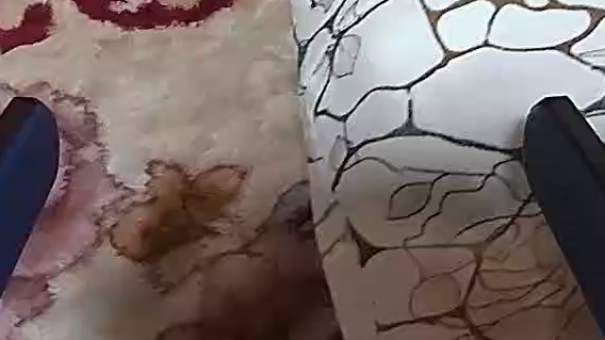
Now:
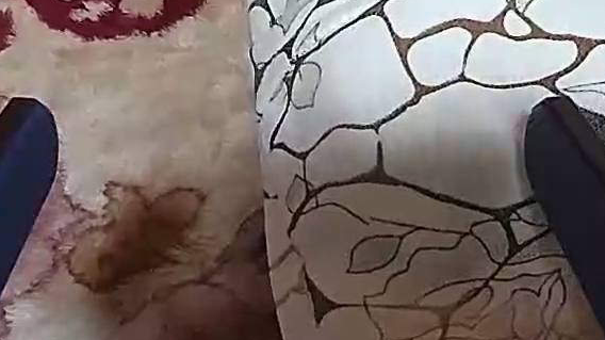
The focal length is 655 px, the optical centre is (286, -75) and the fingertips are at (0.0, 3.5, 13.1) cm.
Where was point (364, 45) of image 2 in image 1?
[399, 17]
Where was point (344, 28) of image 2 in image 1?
[381, 4]
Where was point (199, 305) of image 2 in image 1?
[239, 273]
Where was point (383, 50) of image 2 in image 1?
[416, 21]
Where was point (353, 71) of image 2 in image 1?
[388, 41]
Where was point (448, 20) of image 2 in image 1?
out of view
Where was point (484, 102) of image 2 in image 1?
[505, 64]
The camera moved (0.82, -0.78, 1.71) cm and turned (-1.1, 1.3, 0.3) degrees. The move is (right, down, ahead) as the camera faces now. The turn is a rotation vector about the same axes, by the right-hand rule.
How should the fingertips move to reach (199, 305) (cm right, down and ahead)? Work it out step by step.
Match in image 1: (239, 273)
Lens distortion: too large to triangulate
Depth by eye ≈ 17.8 cm
Right of the camera ≈ -2.7 cm
Down from the camera ≈ 11.8 cm
Offset = (right, down, depth) − fingertips = (-2.7, 11.8, 17.8) − (0.0, 3.5, 13.1) = (-2.7, 8.3, 4.7) cm
Between the fingers? no
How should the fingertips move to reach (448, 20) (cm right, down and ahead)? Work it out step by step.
Match in image 1: out of view, so can't triangulate
Depth by eye ≈ 13.6 cm
Right of the camera = (x − centre x) × depth / focal length = (448 − 286) × 13.6 / 655 = 3.4 cm
Down from the camera = (y − centre y) × depth / focal length = (20 − (-75)) × 13.6 / 655 = 2.0 cm
Offset = (right, down, depth) − fingertips = (3.4, 2.0, 13.6) − (0.0, 3.5, 13.1) = (3.4, -1.5, 0.5) cm
Between the fingers? maybe
